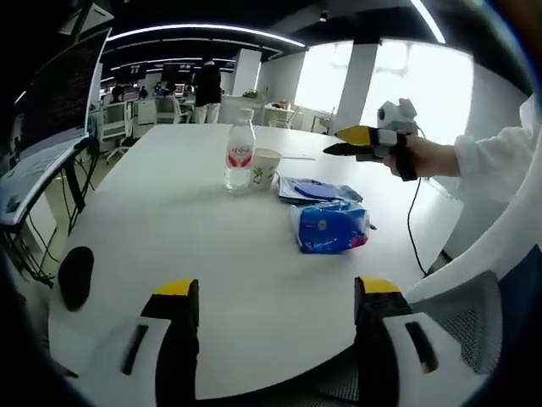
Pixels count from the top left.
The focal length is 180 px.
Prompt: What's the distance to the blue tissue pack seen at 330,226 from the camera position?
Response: 0.300 m

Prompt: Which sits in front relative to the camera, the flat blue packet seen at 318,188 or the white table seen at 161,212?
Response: the white table

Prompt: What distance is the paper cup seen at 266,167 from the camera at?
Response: 0.385 m

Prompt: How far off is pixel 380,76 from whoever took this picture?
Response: 2.016 m

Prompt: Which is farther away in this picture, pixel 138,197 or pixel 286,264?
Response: pixel 138,197

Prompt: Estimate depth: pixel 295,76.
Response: 3.966 m

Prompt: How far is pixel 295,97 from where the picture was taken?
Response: 4.144 m

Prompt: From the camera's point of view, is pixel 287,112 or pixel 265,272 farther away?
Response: pixel 287,112

